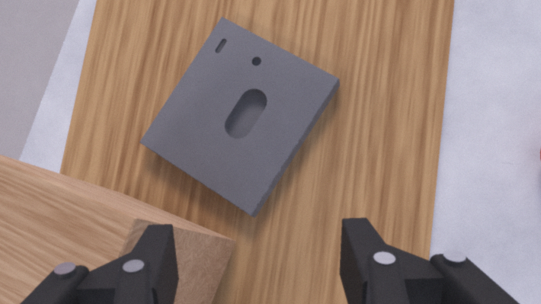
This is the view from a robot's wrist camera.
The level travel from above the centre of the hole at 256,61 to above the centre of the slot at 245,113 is 4.0 cm.
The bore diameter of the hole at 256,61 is 0.7 cm.
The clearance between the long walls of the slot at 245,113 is 2.0 cm.
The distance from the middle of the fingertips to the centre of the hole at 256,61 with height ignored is 15.0 cm.
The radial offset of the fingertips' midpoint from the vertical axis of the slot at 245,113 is 11.6 cm.
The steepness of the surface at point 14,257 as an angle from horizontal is 0 degrees.
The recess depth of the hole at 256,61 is 0.5 cm.
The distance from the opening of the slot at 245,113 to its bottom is 0.9 cm.
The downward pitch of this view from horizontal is 73 degrees.
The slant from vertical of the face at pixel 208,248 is 0 degrees.
